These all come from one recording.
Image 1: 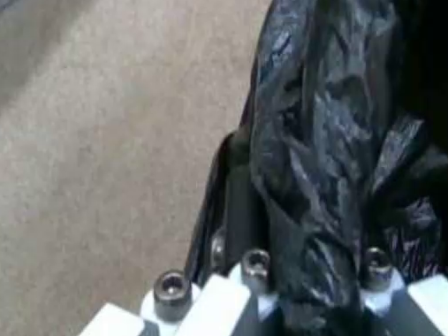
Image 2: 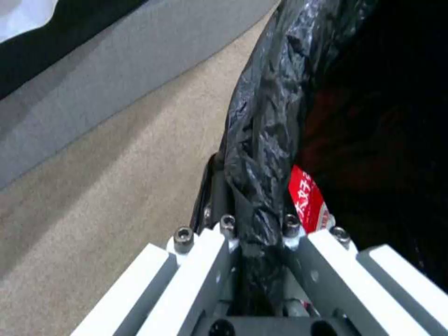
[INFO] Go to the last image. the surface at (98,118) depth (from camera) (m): 0.521
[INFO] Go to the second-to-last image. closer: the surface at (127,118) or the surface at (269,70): surface at (269,70)
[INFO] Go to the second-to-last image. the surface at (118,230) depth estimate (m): 0.459
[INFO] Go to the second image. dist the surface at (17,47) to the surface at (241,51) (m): 0.575
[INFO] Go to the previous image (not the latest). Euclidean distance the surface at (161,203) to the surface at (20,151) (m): 0.160
